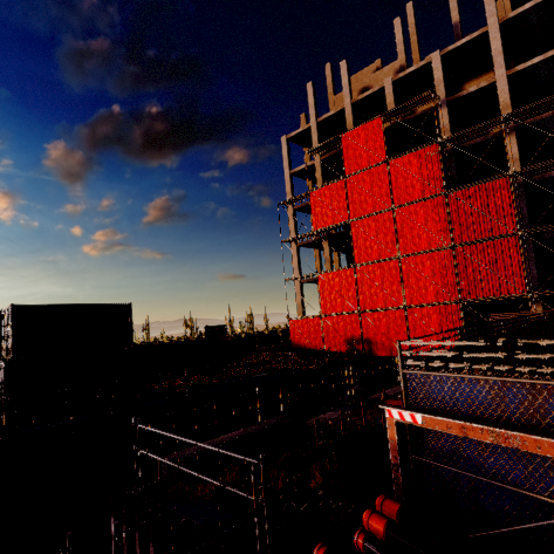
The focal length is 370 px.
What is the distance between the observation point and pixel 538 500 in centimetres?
380

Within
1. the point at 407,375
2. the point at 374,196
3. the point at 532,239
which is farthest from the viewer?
the point at 374,196

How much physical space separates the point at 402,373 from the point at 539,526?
2033 mm

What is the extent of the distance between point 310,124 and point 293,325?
20.6 m

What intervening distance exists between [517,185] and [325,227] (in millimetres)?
15961

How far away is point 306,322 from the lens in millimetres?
36288

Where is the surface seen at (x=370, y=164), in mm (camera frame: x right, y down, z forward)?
(7922, -9434, 32565)

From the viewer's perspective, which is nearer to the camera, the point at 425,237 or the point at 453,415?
the point at 453,415

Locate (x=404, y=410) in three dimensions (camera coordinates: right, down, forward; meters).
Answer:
(1.59, 1.66, 4.67)

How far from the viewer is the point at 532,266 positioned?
2638 cm

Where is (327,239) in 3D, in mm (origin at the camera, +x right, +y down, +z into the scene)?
(4997, -3644, 37466)

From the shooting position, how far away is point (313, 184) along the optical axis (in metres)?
44.3

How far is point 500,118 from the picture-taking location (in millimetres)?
26841

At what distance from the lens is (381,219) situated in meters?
31.7

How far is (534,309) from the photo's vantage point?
25.7 m

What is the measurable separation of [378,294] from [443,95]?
16.4m

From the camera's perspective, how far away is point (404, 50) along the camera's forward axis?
123ft

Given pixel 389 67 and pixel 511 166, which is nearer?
pixel 511 166

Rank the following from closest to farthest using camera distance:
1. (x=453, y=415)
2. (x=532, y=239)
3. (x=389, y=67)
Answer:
(x=453, y=415), (x=532, y=239), (x=389, y=67)

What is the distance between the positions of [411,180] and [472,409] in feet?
93.5

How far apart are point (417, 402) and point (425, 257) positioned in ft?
85.4

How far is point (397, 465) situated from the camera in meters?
4.89

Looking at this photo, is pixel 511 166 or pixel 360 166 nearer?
pixel 511 166
